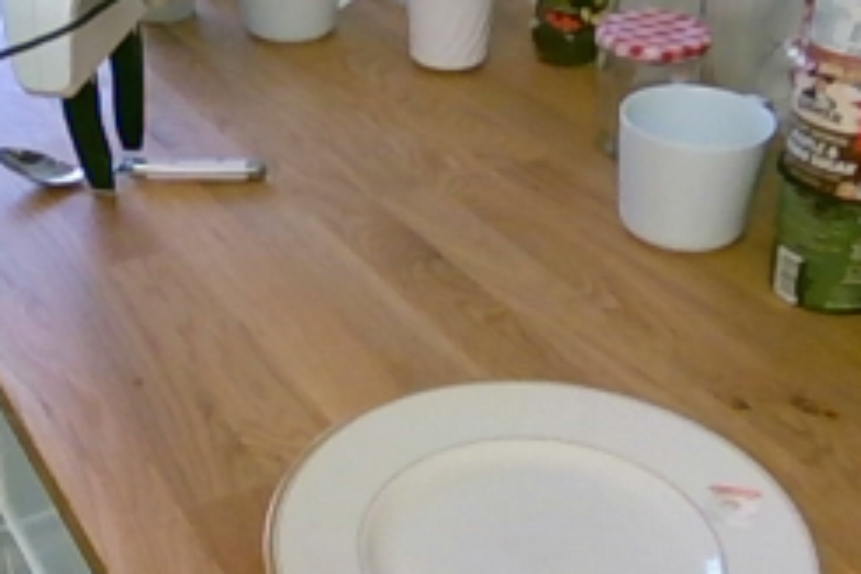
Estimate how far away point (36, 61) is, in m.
0.843
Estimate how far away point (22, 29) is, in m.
0.836
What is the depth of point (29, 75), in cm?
85.0
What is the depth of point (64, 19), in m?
0.828
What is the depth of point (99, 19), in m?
0.886
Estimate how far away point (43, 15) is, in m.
0.830
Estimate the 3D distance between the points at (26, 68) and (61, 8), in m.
0.047
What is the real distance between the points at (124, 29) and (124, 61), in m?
0.056
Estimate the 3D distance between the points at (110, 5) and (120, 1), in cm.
1.9
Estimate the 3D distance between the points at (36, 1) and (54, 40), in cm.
2.5
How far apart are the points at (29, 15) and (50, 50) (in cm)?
2.4
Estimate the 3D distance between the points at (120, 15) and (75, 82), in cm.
8.9
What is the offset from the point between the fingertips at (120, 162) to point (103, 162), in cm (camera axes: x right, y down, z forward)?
-0.4, 0.6, -5.1
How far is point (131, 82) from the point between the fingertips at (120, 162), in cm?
6.0
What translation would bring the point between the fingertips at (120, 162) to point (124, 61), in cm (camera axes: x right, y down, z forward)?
0.4, -7.3, -0.7
